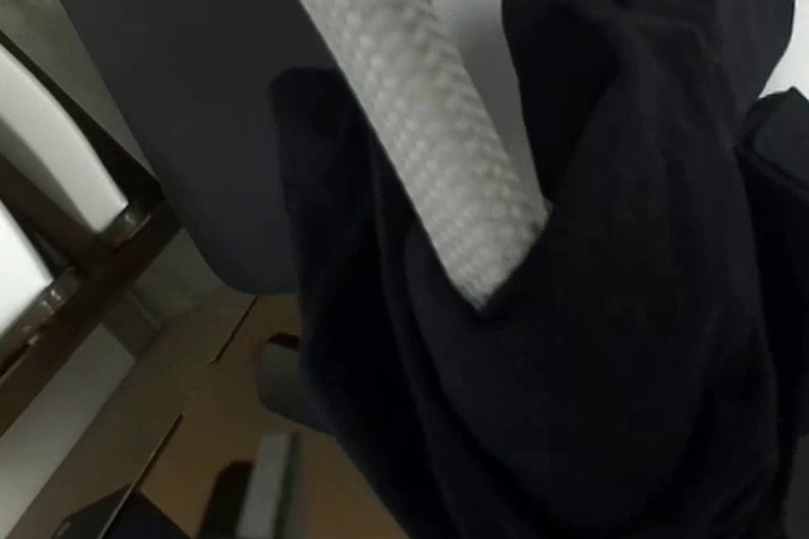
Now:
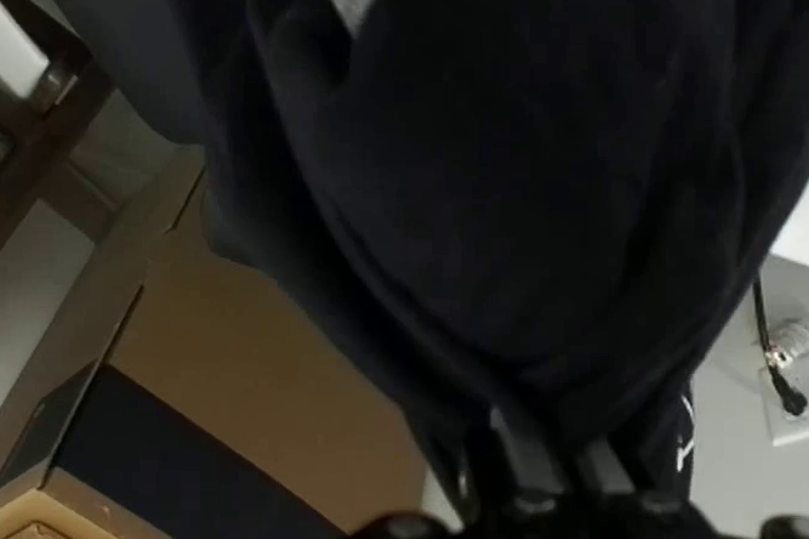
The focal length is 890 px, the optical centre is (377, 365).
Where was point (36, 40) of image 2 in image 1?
[119, 183]
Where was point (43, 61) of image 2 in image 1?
[122, 202]
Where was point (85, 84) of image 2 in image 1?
[156, 223]
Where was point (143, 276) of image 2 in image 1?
[183, 404]
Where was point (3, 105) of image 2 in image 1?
[79, 238]
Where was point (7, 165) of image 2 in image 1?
[76, 297]
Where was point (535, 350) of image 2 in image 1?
moved
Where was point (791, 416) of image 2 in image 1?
out of view
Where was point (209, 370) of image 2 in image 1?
hidden
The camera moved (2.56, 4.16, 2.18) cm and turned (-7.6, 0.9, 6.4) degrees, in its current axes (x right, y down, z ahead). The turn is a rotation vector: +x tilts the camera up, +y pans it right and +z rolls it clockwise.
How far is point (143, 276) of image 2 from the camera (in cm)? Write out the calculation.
Same point in image 1: (183, 404)
Lens distortion: small
Corrected for the turn = (183, 404) rotated by (7.6, -0.9, -6.4) degrees = (167, 308)
Parallax in y = 308 - 276 = 32 px
Pixels from centre = 308 - 365 = -57 px
Depth = (focal length * move down - pixels from centre * move ahead) / parallax = (890 * 4.16 - (-57) * 2.18) / 32 = (3702.4 - (-124.26)) / 32 = 3826.66 / 32 = 119.6 cm
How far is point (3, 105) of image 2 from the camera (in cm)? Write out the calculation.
Same point in image 1: (79, 238)
Lens distortion: small
Corrected for the turn = (79, 238) rotated by (7.6, -0.9, -6.4) degrees = (36, 150)
Parallax in y = 150 - 105 = 45 px
Pixels from centre = 150 - 365 = -215 px
Depth = (focal length * move down - pixels from centre * move ahead) / parallax = (890 * 4.16 - (-215) * 2.18) / 45 = (3702.4 - (-468.7)) / 45 = 4171.1 / 45 = 92.7 cm
